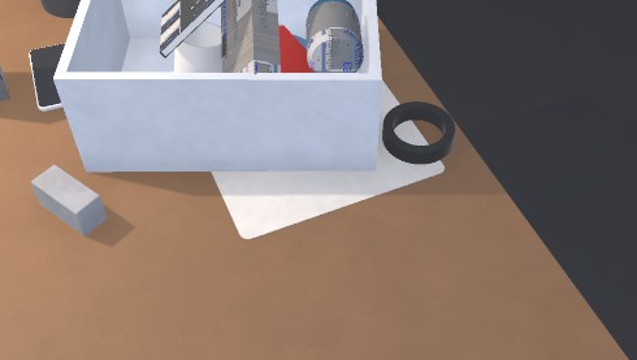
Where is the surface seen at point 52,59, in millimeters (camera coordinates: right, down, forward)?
(-413, -189, 1238)

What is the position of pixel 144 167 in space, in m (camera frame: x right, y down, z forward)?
(-0.237, -0.018, 1.083)

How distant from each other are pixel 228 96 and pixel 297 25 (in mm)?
316

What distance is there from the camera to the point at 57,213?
1031 mm

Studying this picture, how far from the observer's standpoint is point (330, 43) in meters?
1.003

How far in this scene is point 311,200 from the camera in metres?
1.052

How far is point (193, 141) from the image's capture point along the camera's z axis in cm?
104.4

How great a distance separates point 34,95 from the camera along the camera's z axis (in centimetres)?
119.6

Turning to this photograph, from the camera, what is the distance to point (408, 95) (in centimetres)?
118.9

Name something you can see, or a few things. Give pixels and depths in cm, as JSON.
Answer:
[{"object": "jar", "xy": [333, 37], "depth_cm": 99.8}, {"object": "box", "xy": [251, 16], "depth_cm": 98.8}]

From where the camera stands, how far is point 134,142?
104.6 centimetres

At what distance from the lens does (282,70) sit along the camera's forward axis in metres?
1.043
